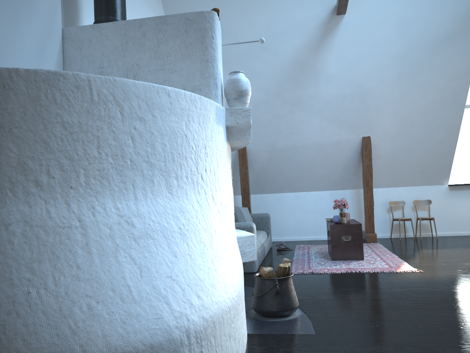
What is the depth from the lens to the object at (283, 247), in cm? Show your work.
Edges: (276, 249), (291, 249)
True size across the view ≈ 25.0 cm
Size in the image = 291 - 276 = 15 px
Focal length ≈ 410 px
Distance = focal length × true size / size in the image = 410 × 25.0 / 15 = 683.3 cm
